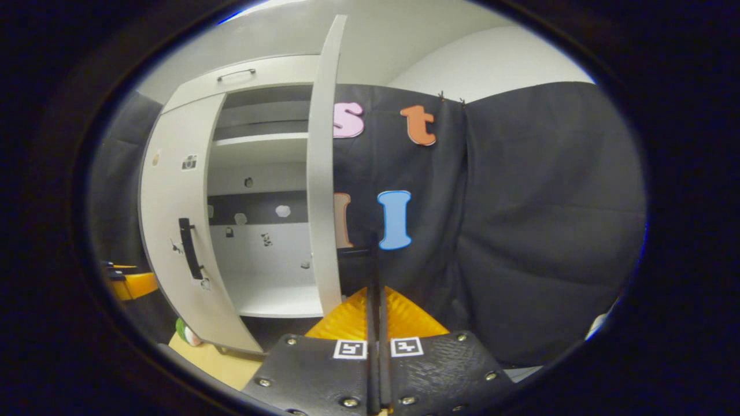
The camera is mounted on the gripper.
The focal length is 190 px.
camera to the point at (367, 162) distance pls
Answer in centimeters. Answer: Approximately 83.6 centimeters
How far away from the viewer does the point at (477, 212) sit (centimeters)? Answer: Approximately 86.6 centimeters
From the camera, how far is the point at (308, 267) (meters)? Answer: Approximately 0.598 meters
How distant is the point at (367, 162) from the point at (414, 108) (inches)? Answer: Approximately 18.4 inches
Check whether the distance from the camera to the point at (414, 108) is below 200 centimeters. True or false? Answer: True
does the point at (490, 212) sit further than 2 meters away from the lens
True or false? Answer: False
